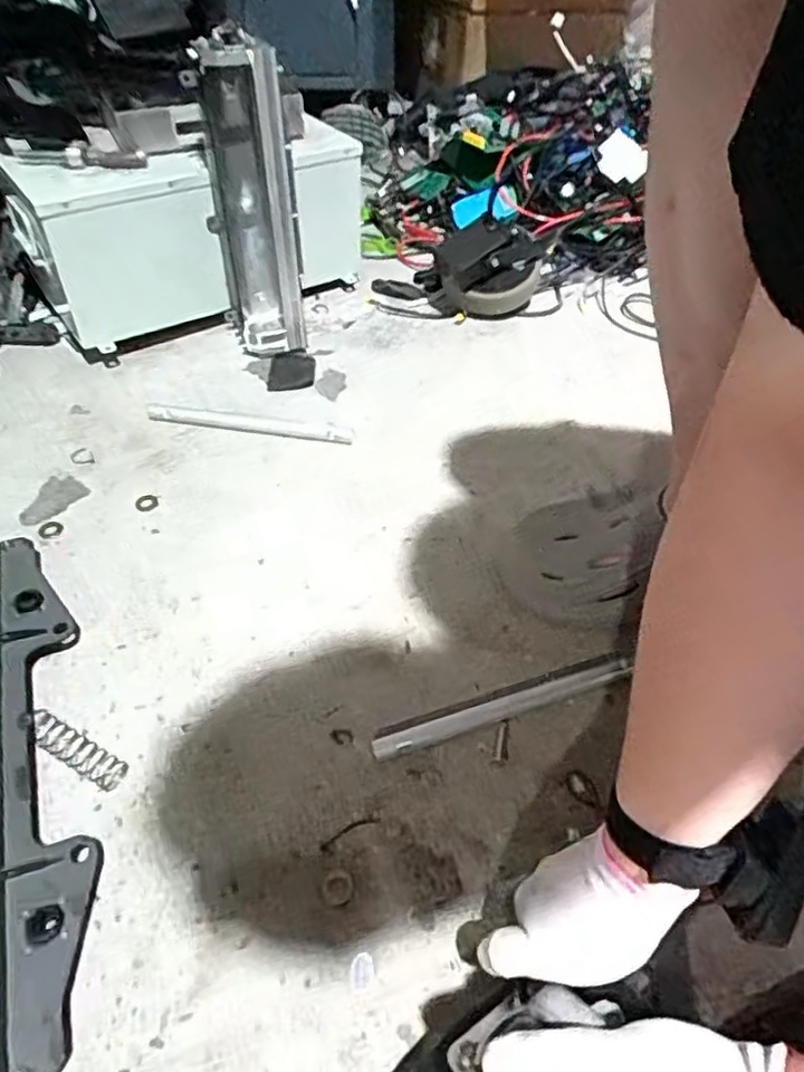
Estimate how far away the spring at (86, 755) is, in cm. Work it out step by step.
Opposite edges: (33, 714), (124, 779)
Actual span ~ 9.1 cm
Span in the image = sqrt((124 - 33)**2 + (779 - 714)**2) = 112 px
Focal length ~ 690 px
Depth = focal length * actual span / span in the image = 690 * 9.1 / 112 = 56.1 cm
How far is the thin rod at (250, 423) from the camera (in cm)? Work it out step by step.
Opposite edges: (147, 411), (351, 436)
Actual span ~ 25.2 cm
Span in the image = sqrt((351 - 147)**2 + (436 - 411)**2) = 206 px
Depth = focal length * actual span / span in the image = 690 * 25.2 / 206 = 84.4 cm
